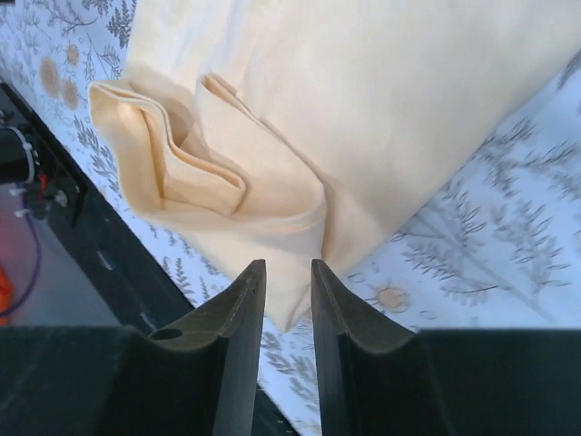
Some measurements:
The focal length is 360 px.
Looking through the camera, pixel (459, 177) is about 17.7 cm away.
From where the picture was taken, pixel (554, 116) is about 15.1 cm away.
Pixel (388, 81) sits 18.0 cm from the camera.
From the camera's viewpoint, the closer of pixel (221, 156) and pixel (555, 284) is pixel (555, 284).
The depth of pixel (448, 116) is 17.2 cm.
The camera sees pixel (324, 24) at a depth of 19.0 cm.
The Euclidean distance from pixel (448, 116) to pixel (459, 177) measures 3.0 cm.
